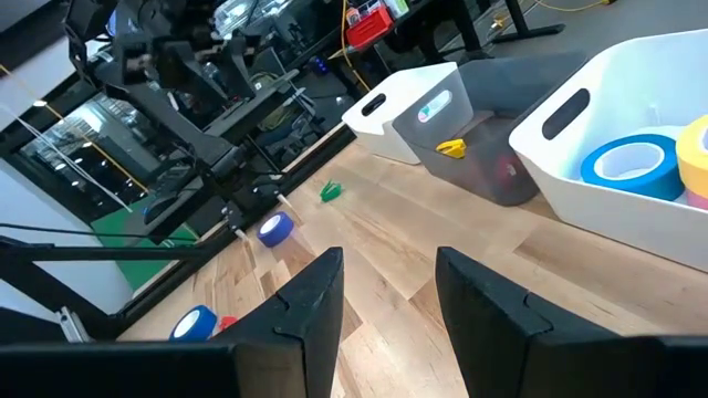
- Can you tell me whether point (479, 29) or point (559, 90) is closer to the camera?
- Point (559, 90)
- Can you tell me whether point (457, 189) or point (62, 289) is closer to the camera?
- Point (457, 189)
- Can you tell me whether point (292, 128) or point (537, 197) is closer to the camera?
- Point (537, 197)
